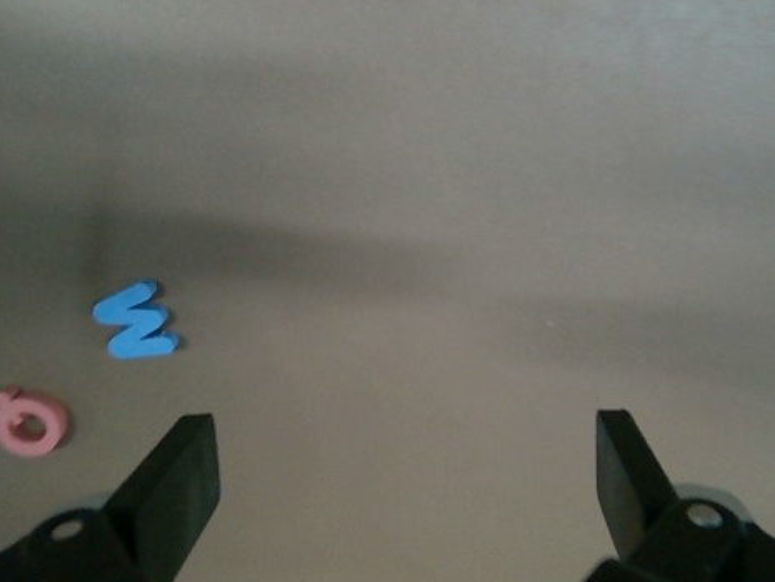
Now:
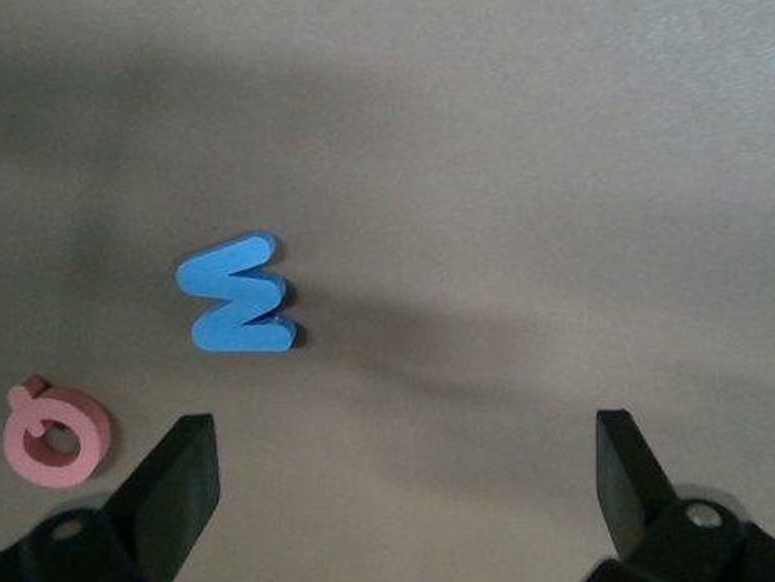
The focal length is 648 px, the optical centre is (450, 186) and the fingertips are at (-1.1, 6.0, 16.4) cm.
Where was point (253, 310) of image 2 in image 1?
[146, 329]
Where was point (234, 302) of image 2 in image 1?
[133, 326]
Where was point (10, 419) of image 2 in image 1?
out of view
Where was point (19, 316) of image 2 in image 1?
out of view
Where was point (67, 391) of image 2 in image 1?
[33, 393]
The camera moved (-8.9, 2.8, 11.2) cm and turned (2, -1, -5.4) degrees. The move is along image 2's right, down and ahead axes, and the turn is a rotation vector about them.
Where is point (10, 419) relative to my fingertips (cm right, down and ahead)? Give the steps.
Same point in image 1: out of view, so can't triangulate
Depth by eye ≈ 21.1 cm
Right of the camera ≈ -14.5 cm
Down from the camera ≈ 7.7 cm
From the fingertips = (right, down, depth) - fingertips = (-14.5, 7.7, 21.1) - (-1.1, 6.0, 16.4) = (-13.4, 1.7, 4.7) cm
Between the fingers? no
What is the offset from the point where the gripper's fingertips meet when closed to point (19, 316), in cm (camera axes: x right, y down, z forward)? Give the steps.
Same point in image 1: out of view, so can't triangulate
Depth by eye ≈ 21.2 cm
Right of the camera ≈ -14.3 cm
Down from the camera ≈ 4.3 cm
From the fingertips = (right, down, depth) - fingertips = (-14.3, 4.3, 21.2) - (-1.1, 6.0, 16.4) = (-13.2, -1.7, 4.8) cm
Between the fingers? no
